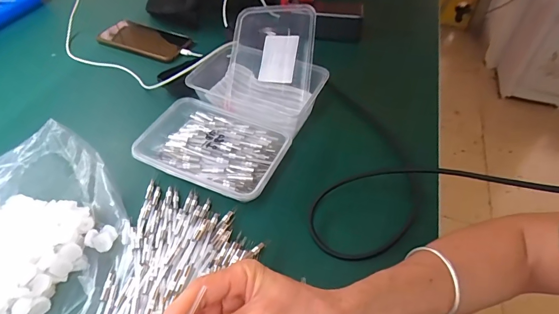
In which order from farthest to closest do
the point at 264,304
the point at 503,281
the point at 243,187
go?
the point at 243,187 > the point at 503,281 > the point at 264,304

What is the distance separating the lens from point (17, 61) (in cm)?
65.0

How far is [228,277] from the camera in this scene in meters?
0.25

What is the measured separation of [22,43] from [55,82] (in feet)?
0.29

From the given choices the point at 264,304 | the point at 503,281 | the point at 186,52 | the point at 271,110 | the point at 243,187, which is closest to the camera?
the point at 264,304

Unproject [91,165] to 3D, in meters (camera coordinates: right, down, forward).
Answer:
(-0.216, 0.010, 0.416)

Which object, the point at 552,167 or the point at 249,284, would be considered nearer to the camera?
the point at 249,284

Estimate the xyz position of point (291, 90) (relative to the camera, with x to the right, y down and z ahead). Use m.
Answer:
(0.017, -0.098, 0.534)

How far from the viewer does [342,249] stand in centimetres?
38.0

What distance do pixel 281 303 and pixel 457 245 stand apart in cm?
17.9

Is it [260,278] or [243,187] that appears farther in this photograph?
[243,187]

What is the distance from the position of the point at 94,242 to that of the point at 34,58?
1.491ft

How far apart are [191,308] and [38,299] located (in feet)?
0.66

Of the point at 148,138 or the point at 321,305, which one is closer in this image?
the point at 321,305

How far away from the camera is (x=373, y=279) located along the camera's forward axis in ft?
0.94

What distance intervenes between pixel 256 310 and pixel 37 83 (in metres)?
0.64

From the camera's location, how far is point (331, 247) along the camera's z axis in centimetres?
38.1

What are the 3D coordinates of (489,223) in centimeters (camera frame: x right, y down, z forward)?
(20.1, 6.4, 34.7)

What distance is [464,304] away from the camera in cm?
31.7

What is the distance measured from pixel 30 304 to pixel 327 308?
275 millimetres

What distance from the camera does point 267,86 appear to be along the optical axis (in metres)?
0.55

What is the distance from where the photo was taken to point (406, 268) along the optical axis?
0.983 ft

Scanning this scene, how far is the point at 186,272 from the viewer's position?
1.117 ft
